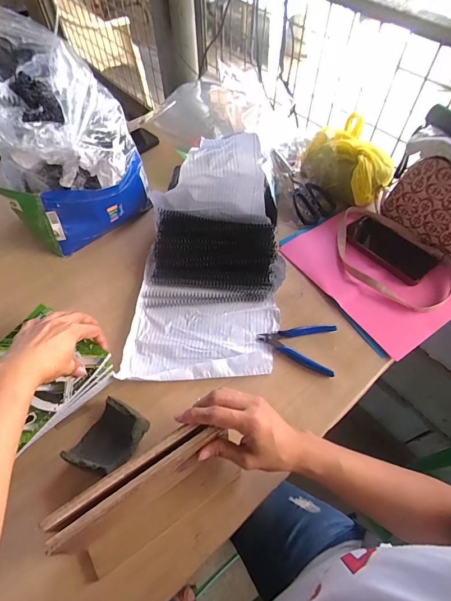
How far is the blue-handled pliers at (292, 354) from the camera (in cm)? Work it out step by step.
Edge pixels: (258, 335), (334, 376)
Actual size across the view ≈ 14.0 cm
Size in pixels = √((334 − 258)² + (376 − 335)²) = 86 px
Focal length ≈ 340 px
Depth = focal length × actual size / size in pixels = 340 × 14.0 / 86 = 55.3 cm
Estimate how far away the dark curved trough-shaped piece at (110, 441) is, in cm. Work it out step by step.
Edge pixels: (134, 409), (82, 470)
Actual size across the view ≈ 10.5 cm
Size in pixels = √((134 − 82)² + (470 − 409)²) = 80 px
Depth = focal length × actual size / size in pixels = 340 × 10.5 / 80 = 44.6 cm
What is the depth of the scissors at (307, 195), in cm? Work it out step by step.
Edge pixels: (270, 154), (336, 212)
Actual size across the view ≈ 18.5 cm
Size in pixels = √((336 − 270)² + (212 − 154)²) = 88 px
Depth = focal length × actual size / size in pixels = 340 × 18.5 / 88 = 71.5 cm
